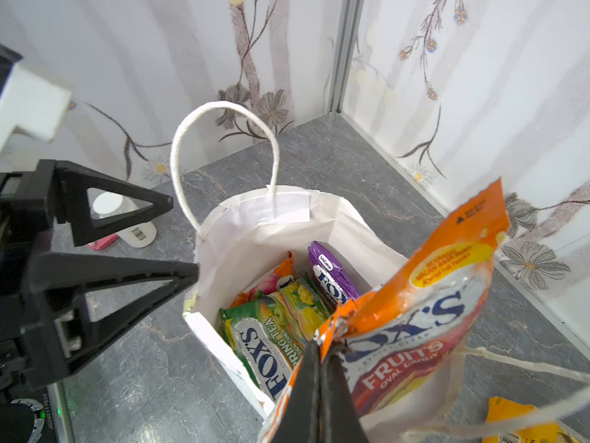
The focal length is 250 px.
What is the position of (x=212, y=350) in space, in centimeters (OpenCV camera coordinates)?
(-6.1, 9.0, 20.0)

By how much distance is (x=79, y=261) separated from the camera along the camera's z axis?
0.14 meters

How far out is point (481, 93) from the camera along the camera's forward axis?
0.41m

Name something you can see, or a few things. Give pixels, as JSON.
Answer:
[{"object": "orange packet", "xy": [434, 299]}, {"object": "twisted cord handle", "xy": [220, 105]}]

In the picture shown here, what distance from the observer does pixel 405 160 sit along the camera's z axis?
614mm

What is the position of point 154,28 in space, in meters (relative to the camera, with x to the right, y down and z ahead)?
(-0.215, -0.280, 0.401)

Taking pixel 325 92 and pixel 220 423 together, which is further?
pixel 325 92

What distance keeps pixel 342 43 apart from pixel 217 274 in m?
0.59

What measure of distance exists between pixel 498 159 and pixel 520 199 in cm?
8.1

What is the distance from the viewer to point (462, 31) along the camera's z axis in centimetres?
39.2

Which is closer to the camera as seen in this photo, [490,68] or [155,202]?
[155,202]

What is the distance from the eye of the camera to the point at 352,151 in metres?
0.63

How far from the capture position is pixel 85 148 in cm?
47.6

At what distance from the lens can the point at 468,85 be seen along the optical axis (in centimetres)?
42.3

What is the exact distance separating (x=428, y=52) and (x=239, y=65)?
37.7 centimetres

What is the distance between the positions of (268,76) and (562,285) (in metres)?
0.72

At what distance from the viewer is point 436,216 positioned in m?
0.54

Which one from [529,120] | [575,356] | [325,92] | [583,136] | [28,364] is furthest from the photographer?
[325,92]
